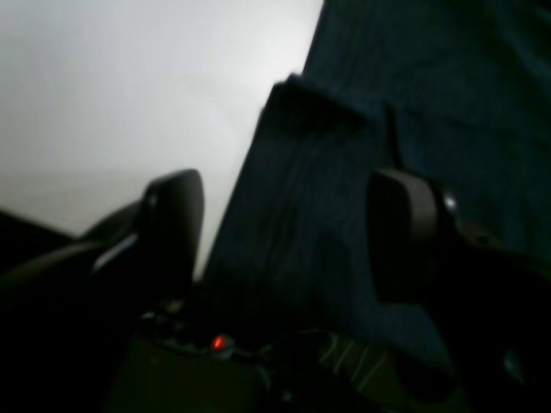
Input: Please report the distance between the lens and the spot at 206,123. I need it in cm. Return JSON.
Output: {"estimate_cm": 14.1}
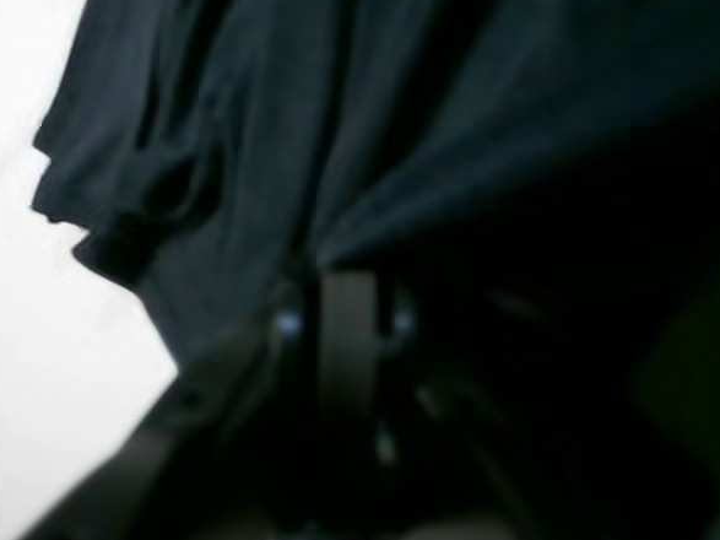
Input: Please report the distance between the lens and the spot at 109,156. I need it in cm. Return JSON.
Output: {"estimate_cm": 34.9}
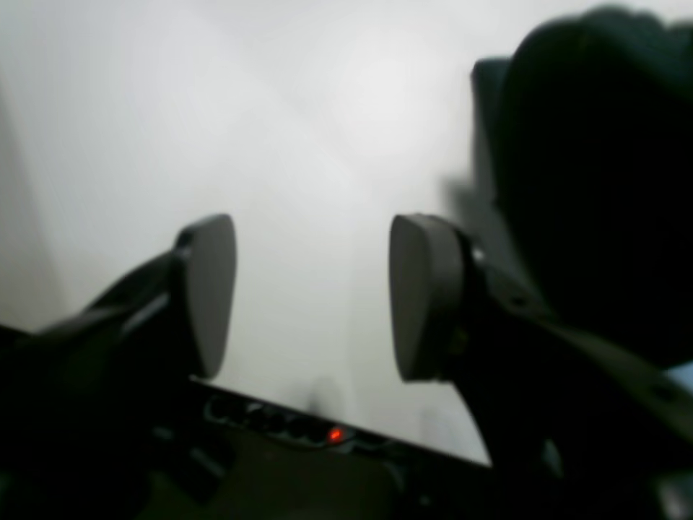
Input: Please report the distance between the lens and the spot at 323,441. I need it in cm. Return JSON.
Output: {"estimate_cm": 16.7}
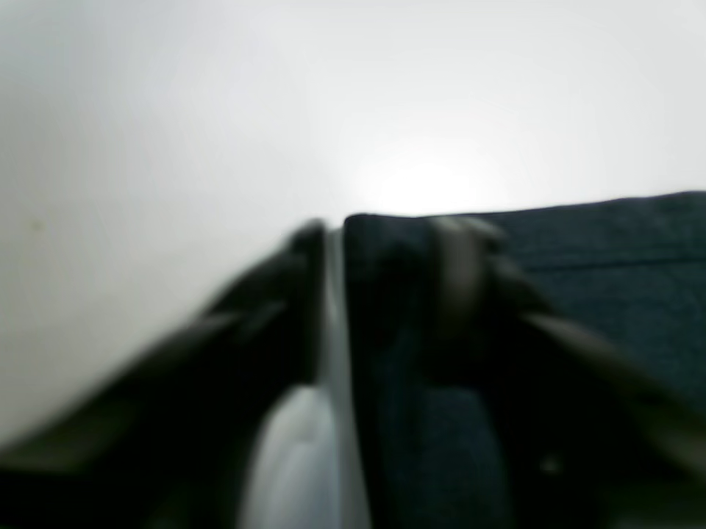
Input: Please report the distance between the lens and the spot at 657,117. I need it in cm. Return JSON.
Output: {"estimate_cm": 16.5}
